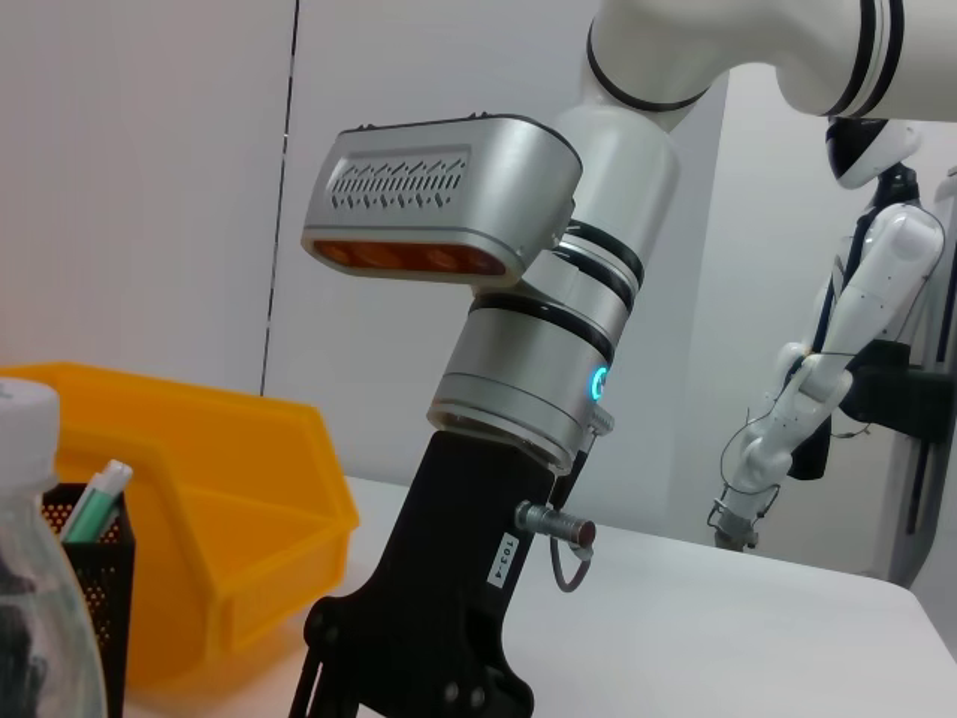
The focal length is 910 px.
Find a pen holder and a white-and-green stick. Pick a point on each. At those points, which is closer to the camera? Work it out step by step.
Pen holder: pixel (112, 606), depth ≈ 30.5 cm
White-and-green stick: pixel (93, 501), depth ≈ 34.4 cm
Compare the depths: 30.5 < 34.4
Answer: pen holder
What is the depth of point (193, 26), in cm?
73.0
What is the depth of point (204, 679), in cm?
44.4
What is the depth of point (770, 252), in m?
2.410
